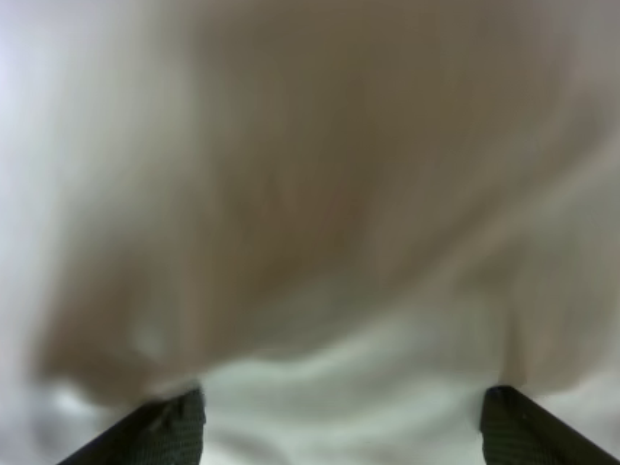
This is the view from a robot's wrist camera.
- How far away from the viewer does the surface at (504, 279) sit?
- 0.079 m.
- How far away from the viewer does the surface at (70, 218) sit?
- 0.087 m.
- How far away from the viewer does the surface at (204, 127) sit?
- 0.076 m.
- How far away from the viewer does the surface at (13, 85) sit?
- 0.077 m.
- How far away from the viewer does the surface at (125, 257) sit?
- 0.089 m.
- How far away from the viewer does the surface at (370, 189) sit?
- 0.076 m.
